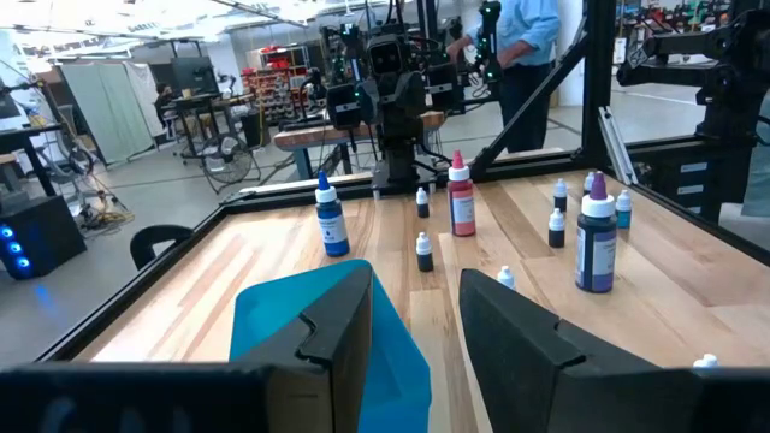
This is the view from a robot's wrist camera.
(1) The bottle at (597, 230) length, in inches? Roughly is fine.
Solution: 5
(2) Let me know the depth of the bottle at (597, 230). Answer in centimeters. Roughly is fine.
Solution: 37
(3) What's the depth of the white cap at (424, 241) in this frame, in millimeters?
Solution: 477
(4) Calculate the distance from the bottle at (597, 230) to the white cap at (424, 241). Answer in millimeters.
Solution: 190
